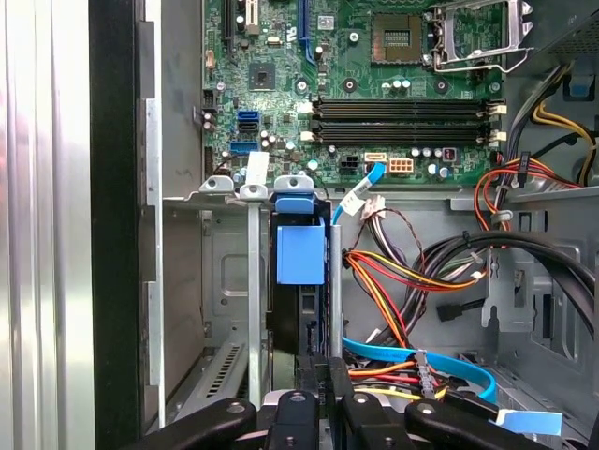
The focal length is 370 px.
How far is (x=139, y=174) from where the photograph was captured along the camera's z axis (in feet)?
0.507

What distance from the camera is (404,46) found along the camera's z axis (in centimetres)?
30.8

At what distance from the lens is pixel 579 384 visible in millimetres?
225

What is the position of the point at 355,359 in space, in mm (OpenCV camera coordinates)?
(34, 78, 224)

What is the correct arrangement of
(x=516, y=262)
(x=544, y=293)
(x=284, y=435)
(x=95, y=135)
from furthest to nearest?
(x=544, y=293) > (x=516, y=262) > (x=95, y=135) > (x=284, y=435)

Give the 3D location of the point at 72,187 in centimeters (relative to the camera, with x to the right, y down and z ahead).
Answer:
(-20.6, -3.8, 33.3)

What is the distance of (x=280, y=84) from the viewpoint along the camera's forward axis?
1.017 ft

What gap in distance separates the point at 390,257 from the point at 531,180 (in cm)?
12.0

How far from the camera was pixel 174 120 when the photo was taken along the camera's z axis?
0.252 m

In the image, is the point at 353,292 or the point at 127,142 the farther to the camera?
the point at 353,292

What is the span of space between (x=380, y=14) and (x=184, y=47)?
0.536ft

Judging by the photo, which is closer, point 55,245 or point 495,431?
point 495,431

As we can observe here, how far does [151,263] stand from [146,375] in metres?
0.048

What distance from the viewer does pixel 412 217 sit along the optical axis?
0.324m

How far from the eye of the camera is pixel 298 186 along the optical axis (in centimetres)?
16.6

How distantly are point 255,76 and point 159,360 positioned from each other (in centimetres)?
23.9

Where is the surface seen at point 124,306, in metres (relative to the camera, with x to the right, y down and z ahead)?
(-0.073, 0.032, 0.153)

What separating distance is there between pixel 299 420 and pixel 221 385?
0.488ft

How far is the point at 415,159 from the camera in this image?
0.308m

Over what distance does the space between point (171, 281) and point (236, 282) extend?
9.1 cm

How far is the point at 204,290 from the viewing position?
327mm

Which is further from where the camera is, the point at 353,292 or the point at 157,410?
the point at 353,292

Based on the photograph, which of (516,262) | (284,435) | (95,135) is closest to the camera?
(284,435)
